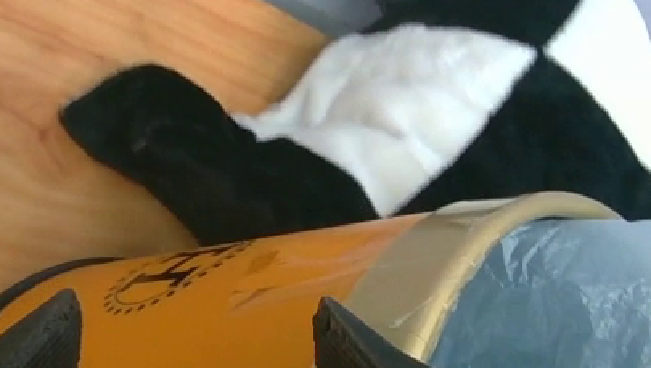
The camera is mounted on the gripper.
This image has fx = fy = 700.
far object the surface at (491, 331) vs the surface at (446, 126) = surface at (446, 126)
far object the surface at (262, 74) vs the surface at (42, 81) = surface at (262, 74)
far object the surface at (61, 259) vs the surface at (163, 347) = surface at (61, 259)
